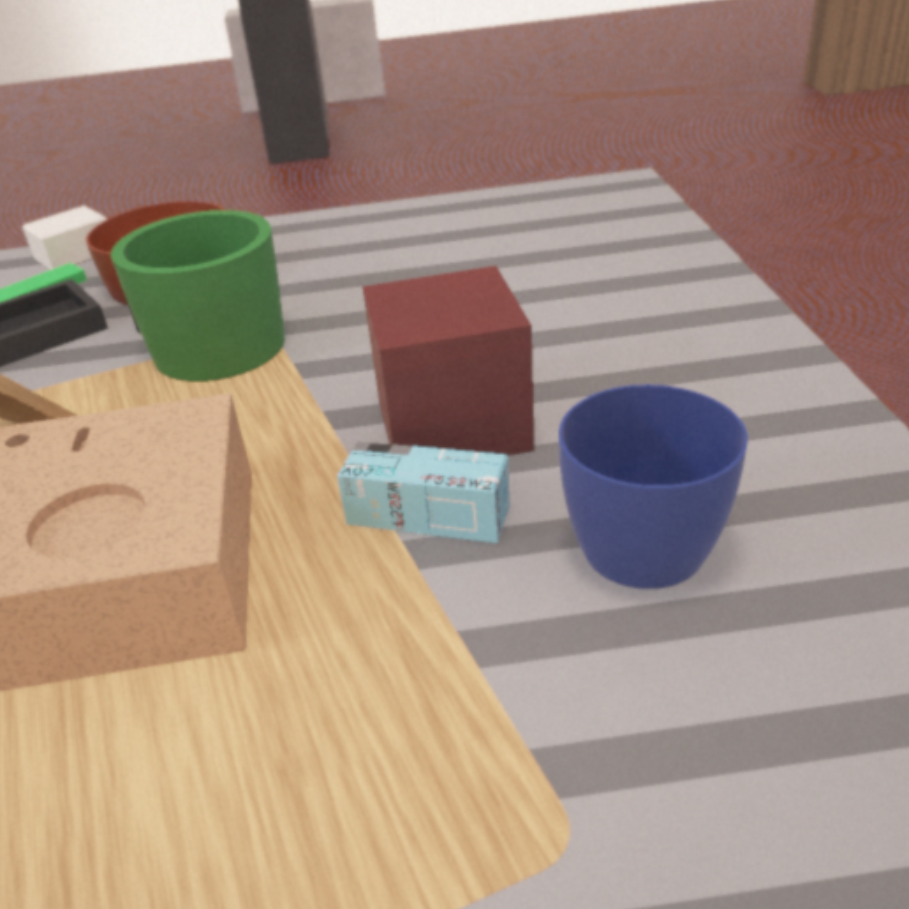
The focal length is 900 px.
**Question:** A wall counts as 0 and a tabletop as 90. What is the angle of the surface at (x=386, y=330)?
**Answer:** 89 degrees

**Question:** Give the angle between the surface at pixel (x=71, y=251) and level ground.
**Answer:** 90 degrees

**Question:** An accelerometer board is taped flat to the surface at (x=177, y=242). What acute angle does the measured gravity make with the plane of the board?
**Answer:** 3 degrees

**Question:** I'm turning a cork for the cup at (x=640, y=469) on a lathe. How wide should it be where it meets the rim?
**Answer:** 5 cm

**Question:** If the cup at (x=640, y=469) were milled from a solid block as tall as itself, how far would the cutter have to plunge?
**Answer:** 4 cm

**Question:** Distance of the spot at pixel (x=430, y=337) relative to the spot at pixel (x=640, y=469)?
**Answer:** 8 cm

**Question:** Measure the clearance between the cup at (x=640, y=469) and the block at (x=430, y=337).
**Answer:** 4 cm

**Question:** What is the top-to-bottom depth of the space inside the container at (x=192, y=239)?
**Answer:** 5 cm

